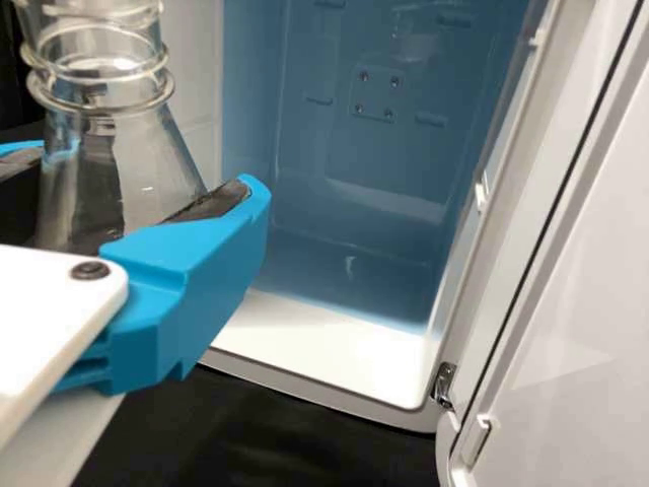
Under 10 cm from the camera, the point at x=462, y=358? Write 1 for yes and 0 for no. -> 0
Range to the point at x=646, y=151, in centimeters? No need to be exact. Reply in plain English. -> The camera is separated from the point at x=646, y=151 by 16 cm.
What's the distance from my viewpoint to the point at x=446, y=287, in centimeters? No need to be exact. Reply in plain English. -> Relative to the camera, the point at x=446, y=287 sits at a depth of 34 cm.
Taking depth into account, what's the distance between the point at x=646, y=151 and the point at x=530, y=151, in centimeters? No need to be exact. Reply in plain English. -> The 3D distance between the point at x=646, y=151 and the point at x=530, y=151 comes to 7 cm.
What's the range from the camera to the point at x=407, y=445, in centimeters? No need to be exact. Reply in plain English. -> In camera coordinates, the point at x=407, y=445 has a depth of 32 cm.
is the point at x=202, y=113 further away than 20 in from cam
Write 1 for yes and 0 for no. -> 0
